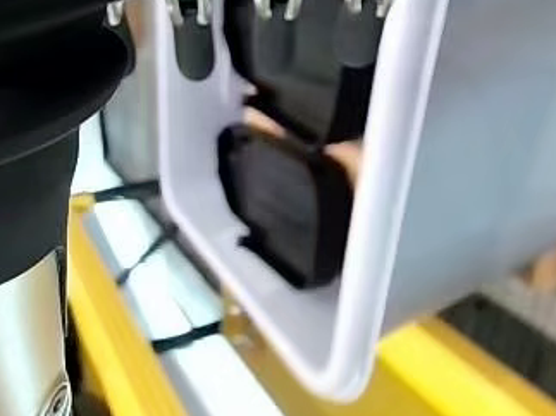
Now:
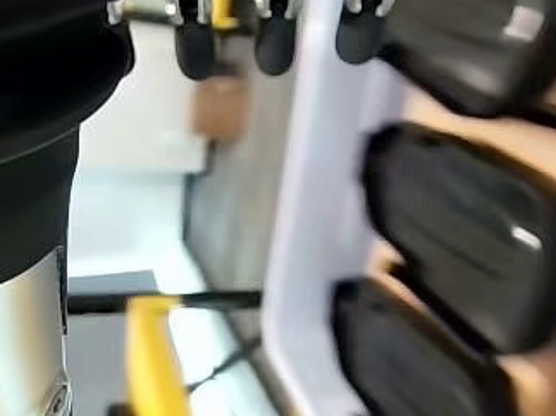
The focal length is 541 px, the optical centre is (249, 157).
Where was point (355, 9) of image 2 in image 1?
on the gripper
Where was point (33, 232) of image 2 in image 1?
on the gripper
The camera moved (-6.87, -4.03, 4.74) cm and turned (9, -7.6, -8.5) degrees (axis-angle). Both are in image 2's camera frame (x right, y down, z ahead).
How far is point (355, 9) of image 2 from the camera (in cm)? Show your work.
Match in image 1: it moves with the camera, so can't triangulate
Estimated depth ≈ 15.3 cm
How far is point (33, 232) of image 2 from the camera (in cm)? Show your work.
Match in image 1: it moves with the camera, so can't triangulate
Estimated depth ≈ 7.1 cm
